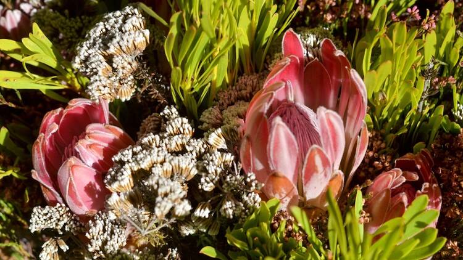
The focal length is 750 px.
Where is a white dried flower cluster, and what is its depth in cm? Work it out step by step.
Position in the image: (173, 178)
Opposite edges: (107, 186), (251, 177)
Apparent size = sqrt((251 - 107)**2 + (186 - 177)**2) = 144 px
True size ~ 10.2 cm
Distance = focal length * true size / apparent size = 750 * 10.2 / 144 = 53.1 cm
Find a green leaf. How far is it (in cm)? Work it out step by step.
Position in the image: (336, 221)
Opposite edges: (328, 189), (346, 253)
Apparent size = sqrt((346 - 328)**2 + (253 - 189)**2) = 66 px
True size ~ 4.0 cm
Distance = focal length * true size / apparent size = 750 * 4.0 / 66 = 45.5 cm
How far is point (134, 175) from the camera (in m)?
0.529
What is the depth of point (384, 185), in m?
0.530
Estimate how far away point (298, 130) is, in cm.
52.8
